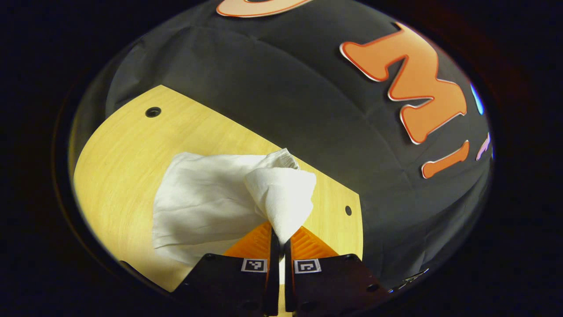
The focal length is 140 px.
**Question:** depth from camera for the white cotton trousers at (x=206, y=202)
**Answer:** 22.0 cm

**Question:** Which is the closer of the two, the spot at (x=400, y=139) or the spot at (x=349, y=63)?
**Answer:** the spot at (x=349, y=63)

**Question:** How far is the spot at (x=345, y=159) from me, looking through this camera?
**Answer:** 44.6 cm

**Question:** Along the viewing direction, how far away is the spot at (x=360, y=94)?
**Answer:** 25.4 cm

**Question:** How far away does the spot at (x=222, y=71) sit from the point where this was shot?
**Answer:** 29.8 cm

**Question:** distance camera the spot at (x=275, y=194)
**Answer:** 12.6 cm

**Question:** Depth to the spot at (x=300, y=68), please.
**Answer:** 24.8 cm

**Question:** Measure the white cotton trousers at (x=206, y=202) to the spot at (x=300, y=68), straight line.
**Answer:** 36.9 cm

